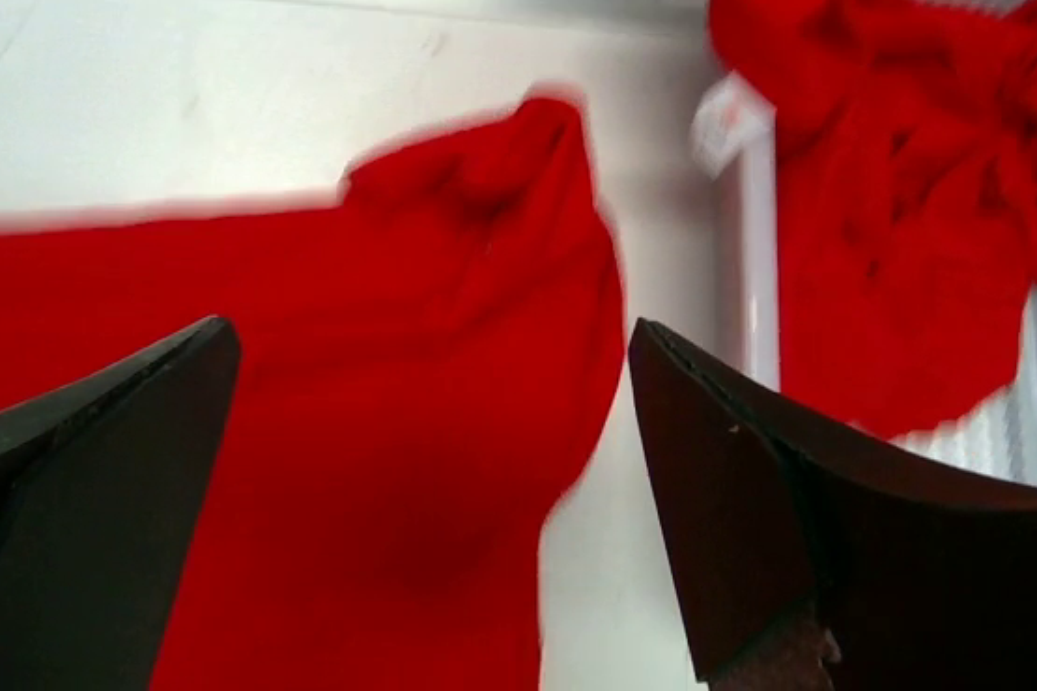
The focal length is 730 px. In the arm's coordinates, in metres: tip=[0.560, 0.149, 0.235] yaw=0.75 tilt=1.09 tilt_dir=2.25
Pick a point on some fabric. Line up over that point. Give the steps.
Fabric: at (428, 322)
Going straight down, the gripper lands at: (393, 372)
Error right in the picture ≈ 0.016 m
Error up in the picture ≈ 0.025 m
Picture right, in the arm's axes = (cos(yaw), sin(yaw)) = (cos(0.75), sin(0.75)) = (0.732, 0.682)
Picture up, in the arm's axes = (-sin(yaw), cos(yaw)) = (-0.682, 0.732)
Move = error right · picture right + error up · picture up = 0.016 · (0.732, 0.682) + 0.025 · (-0.682, 0.732) = (-0.005, 0.029) m
New position = tip + move = (0.560, 0.149) + (-0.005, 0.029) = (0.555, 0.178) m
Length of the move = √((-0.005)² + 0.029²) = 0.029 m
Already lined up (within 0.02 m)? 0.029 ≥ 0.02, so no
